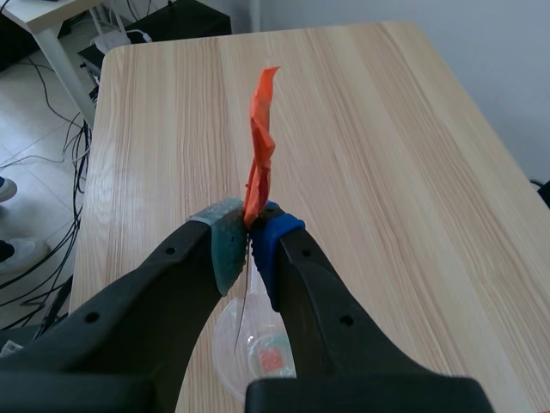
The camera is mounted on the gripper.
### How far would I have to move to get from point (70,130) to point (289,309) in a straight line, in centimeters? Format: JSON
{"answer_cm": 177.3}

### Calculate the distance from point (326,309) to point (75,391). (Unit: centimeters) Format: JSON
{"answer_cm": 4.4}

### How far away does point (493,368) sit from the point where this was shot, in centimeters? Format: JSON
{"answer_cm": 33.7}

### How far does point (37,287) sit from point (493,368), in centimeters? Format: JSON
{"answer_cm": 132.3}

